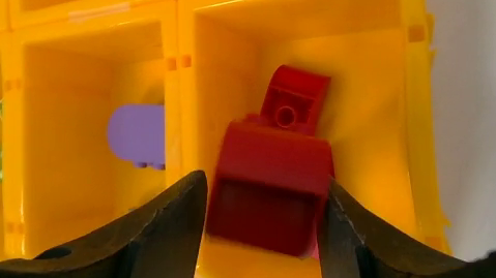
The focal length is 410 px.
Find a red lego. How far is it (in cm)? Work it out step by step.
Pixel: (275, 170)
Edges: (223, 145), (332, 171)
Span in the image = √((332 - 223)² + (171 - 145)²) = 112 px
Actual span ≈ 4.3 cm
Depth = focal length · actual span / span in the image = 410 · 4.3 / 112 = 15.7 cm
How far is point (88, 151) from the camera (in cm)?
28.9
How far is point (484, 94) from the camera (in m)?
0.23
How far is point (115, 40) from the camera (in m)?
0.25
